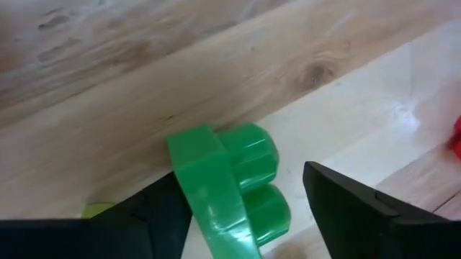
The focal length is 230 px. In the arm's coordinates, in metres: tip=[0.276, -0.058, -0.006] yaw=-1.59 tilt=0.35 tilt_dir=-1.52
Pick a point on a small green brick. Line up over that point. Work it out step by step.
Small green brick: pixel (229, 188)
Where the gripper would land: (253, 172)
Offset right in the image ≈ -0.021 m
Offset up in the image ≈ 0.013 m, ignoring height (the point only appears below the landing spot because of the viewpoint)
Image right, in the arm's axes = (cos(yaw), sin(yaw)) = (cos(-1.59), sin(-1.59)) = (-0.019, -1.000)
Image up, in the arm's axes = (-sin(yaw), cos(yaw)) = (1.000, -0.019)
Move = offset right × image right + offset up × image up = -0.021 × (-0.019, -1.000) + 0.013 × (1.000, -0.019) = (0.013, 0.021) m
Target = tip + move = (0.276, -0.058) + (0.013, 0.021) = (0.289, -0.037) m
Distance to move = √(0.013² + 0.021²) = 0.025 m
Lined up before moving (within 0.02 m)? 0.025 ≥ 0.02, so no
